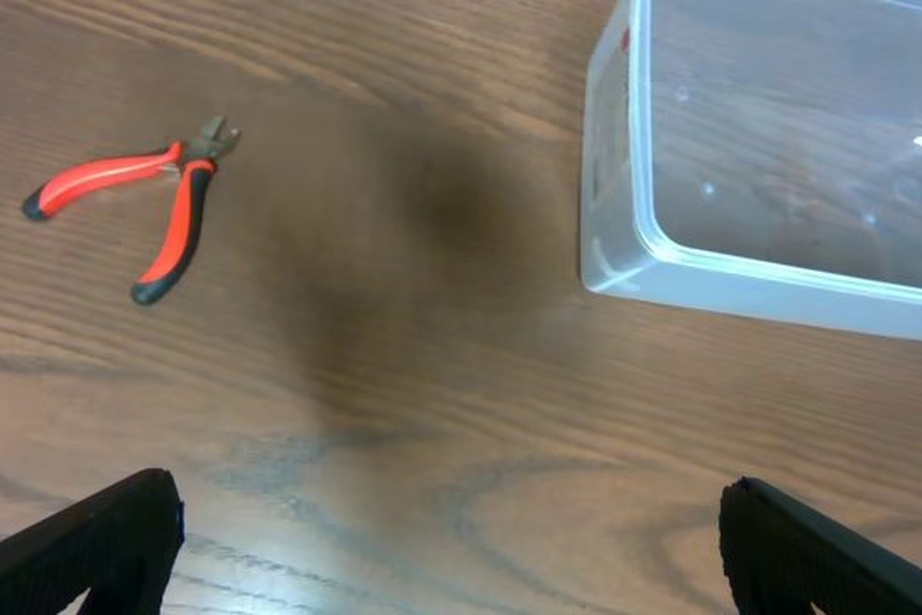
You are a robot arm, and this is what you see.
(1) If the wrist camera were remounted upside down, on which side of the red pliers @ (193, 156) would the gripper show up in its photos, right or left?
Solution: left
(2) Is the container @ (787, 147) neither left of the centre nor in the exact middle of the photo?
Solution: yes
